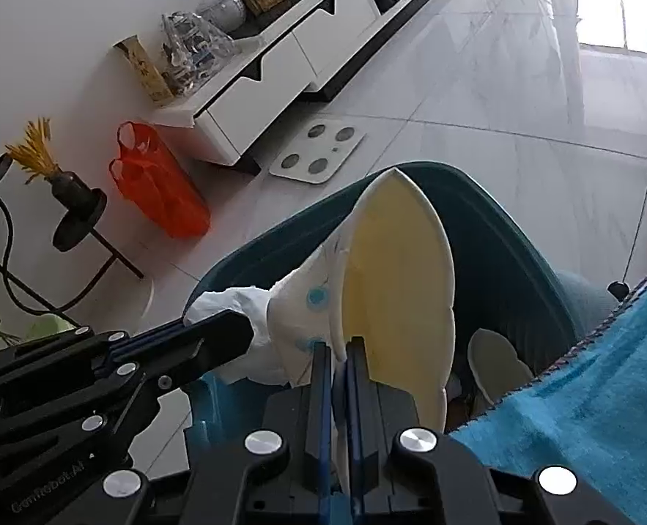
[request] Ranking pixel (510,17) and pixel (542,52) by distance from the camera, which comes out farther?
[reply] Pixel (510,17)
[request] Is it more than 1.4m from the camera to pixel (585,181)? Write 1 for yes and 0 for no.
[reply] 0
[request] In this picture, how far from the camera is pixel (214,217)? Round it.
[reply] Around 1.6m
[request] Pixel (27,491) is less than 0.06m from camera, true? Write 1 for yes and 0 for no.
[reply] 0
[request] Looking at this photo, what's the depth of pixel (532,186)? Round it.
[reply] Around 1.1m
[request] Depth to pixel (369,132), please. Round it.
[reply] Around 1.5m
